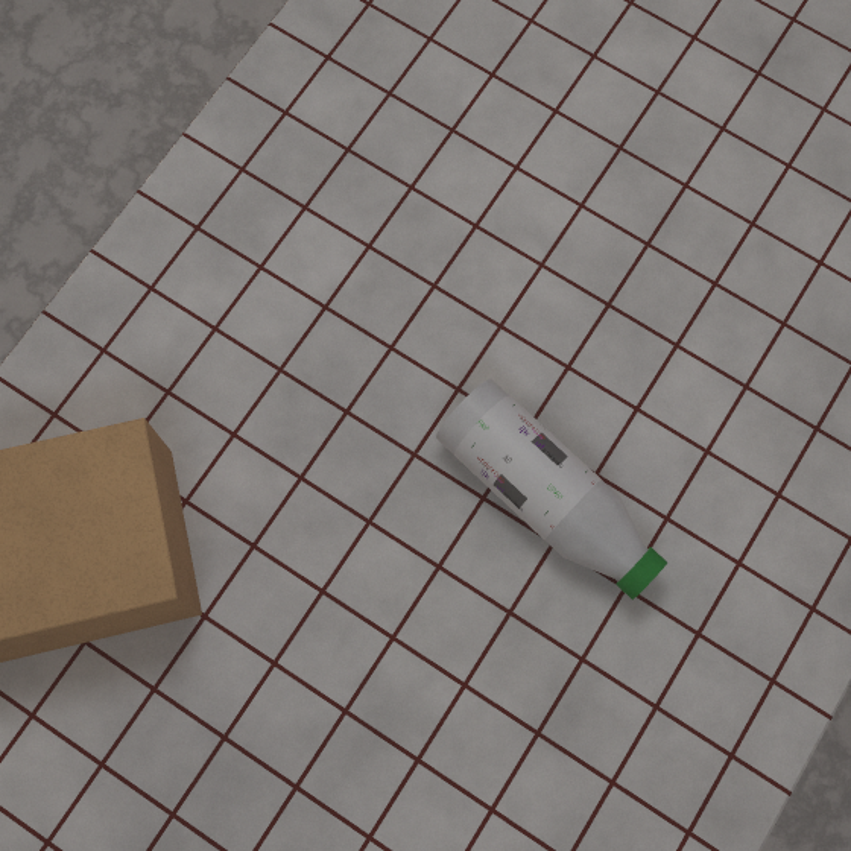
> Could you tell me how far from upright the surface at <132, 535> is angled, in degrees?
90
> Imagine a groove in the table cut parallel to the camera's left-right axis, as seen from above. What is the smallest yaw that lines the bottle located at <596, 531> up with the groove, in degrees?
44
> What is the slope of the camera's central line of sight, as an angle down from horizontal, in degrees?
74
